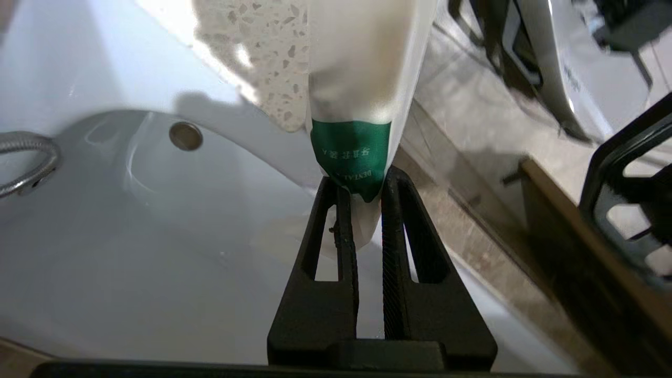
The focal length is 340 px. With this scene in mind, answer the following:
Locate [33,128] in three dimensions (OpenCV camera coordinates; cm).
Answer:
(-31.2, -6.7, 34.6)

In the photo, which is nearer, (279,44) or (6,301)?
(279,44)

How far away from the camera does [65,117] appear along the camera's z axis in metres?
0.330

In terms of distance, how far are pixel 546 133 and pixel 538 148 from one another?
0.170 ft

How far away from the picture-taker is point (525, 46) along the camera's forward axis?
0.734 m

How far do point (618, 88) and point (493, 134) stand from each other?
33.5 centimetres

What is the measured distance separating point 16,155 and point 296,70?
370 millimetres

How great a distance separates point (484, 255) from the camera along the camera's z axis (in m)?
0.561

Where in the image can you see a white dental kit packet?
[362, 79]

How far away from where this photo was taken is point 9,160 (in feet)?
1.149

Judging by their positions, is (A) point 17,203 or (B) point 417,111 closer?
(A) point 17,203

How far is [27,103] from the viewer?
32.0 centimetres

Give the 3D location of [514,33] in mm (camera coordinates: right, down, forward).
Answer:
(379, -344, 726)

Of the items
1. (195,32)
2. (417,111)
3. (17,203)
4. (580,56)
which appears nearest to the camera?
(195,32)

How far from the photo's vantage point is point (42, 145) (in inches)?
13.56

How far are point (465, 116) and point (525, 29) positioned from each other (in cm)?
33.1

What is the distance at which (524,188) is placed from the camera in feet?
3.630

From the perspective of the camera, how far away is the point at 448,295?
8.2cm
